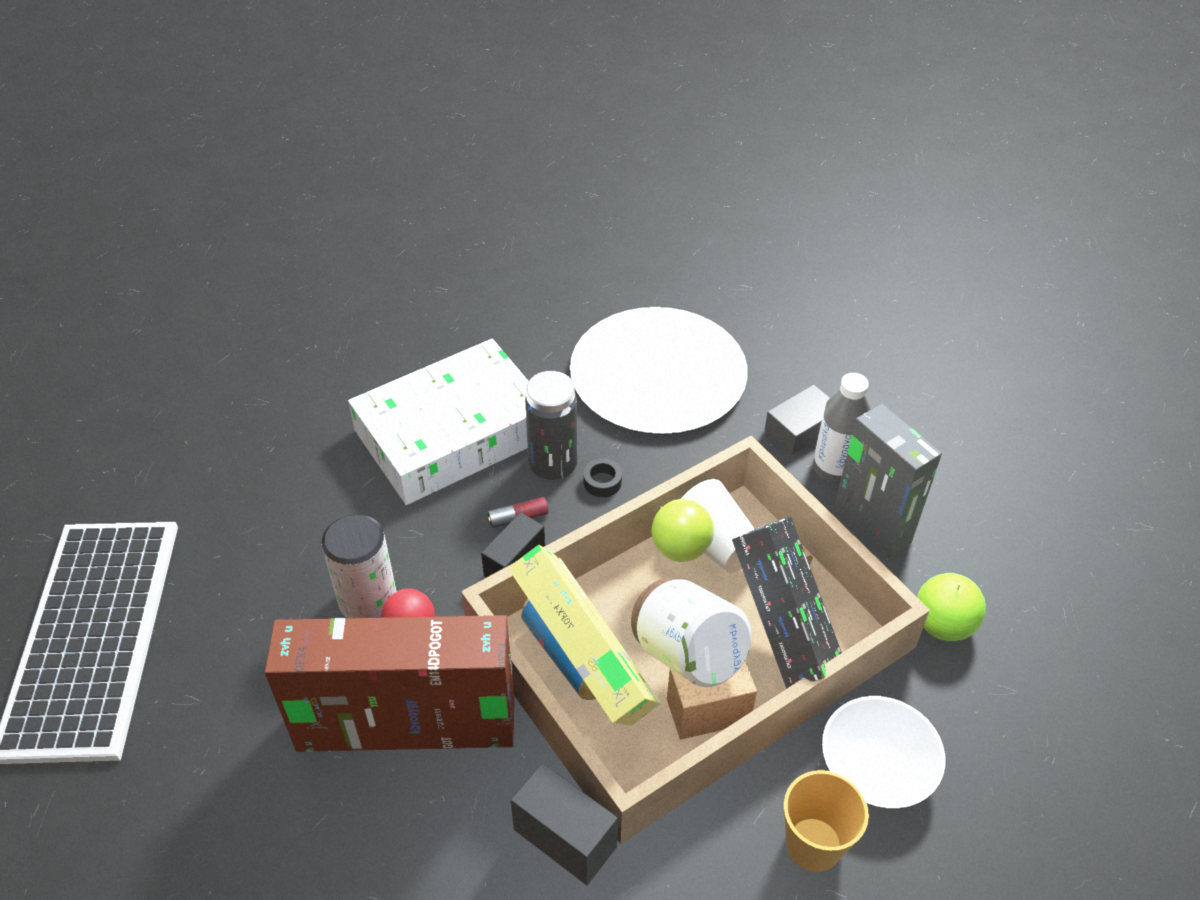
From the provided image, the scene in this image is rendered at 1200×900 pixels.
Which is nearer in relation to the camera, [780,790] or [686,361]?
[780,790]

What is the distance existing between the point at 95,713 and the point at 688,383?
2.671 feet

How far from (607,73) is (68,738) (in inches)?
55.20

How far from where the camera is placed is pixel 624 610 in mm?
1349

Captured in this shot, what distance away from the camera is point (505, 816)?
119.1 cm

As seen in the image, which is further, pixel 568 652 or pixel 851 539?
pixel 851 539

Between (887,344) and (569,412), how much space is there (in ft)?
1.668

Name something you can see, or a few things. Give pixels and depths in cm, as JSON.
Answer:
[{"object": "box", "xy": [512, 544], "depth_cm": 135.4}]

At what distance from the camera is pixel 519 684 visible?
4.063 ft

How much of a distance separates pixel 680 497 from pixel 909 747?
14.81 inches

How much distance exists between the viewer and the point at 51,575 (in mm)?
1362

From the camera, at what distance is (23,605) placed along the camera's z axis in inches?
53.20

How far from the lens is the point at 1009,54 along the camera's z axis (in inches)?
84.05

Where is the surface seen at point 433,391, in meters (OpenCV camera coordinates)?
(-0.209, -0.073, 1.496)

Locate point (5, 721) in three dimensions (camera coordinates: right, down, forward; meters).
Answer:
(-0.619, 0.283, 1.240)

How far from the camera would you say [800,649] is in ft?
3.973

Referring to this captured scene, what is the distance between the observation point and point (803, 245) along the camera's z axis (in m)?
1.780
